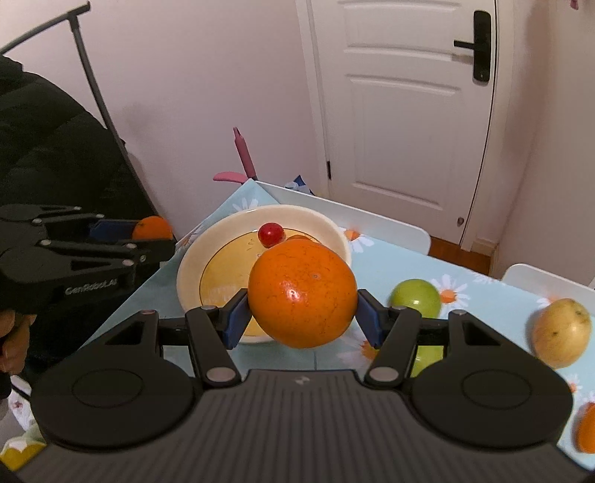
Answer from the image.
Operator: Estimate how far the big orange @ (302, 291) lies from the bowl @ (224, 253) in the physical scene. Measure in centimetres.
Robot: 26.6 cm
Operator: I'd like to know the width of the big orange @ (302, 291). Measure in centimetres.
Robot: 5.2 cm
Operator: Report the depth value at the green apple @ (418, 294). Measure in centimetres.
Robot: 23.0 cm
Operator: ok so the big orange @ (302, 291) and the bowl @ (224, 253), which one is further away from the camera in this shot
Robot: the bowl
